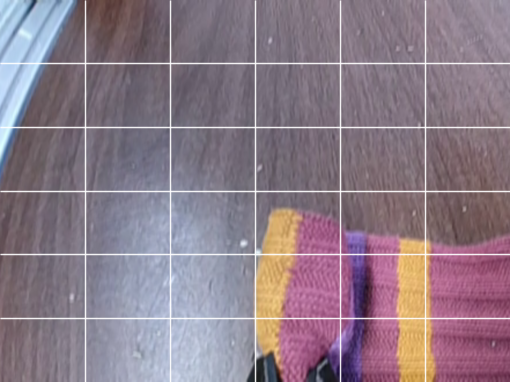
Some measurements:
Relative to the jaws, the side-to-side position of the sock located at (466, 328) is 4.9 cm right.
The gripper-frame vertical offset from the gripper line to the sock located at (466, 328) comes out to 0.7 cm up.
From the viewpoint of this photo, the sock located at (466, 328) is 9.5 cm away.
